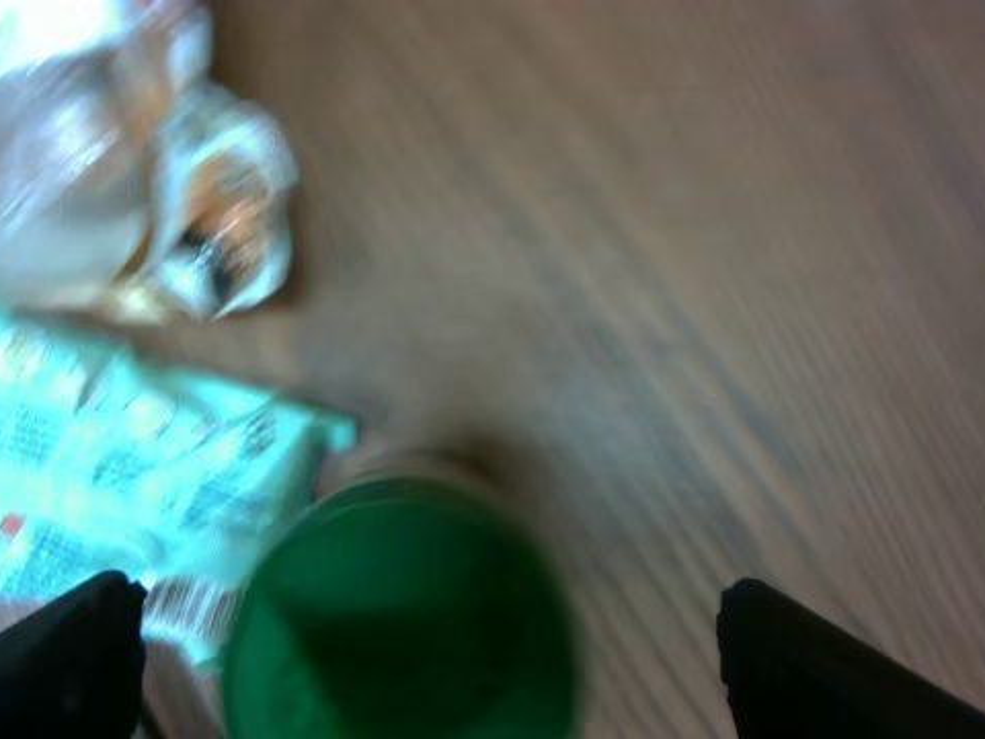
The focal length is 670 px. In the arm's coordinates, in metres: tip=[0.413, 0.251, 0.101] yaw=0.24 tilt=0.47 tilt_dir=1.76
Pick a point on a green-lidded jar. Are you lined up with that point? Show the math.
Green-lidded jar: at (405, 639)
Where the gripper would land: (444, 572)
Gap right in the picture: about -0.007 m
Gap up in the picture: about -0.012 m
Picture right, in the arm's axes = (cos(yaw), sin(yaw)) = (cos(0.24), sin(0.24)) = (0.971, 0.238)
Picture up, in the arm's axes = (-sin(yaw), cos(yaw)) = (-0.238, 0.971)
Move = gap right * picture right + gap up * picture up = -0.007 * (0.971, 0.238) + (-0.012) * (-0.238, 0.971) = (-0.004, -0.013) m
New position = tip + move = (0.413, 0.251) + (-0.004, -0.013) = (0.409, 0.238) m
Distance to move = sqrt((-0.004)^2 + (-0.013)^2) = 0.014 m
Lined up (within 0.02 m)? 0.014 < 0.02, so yes
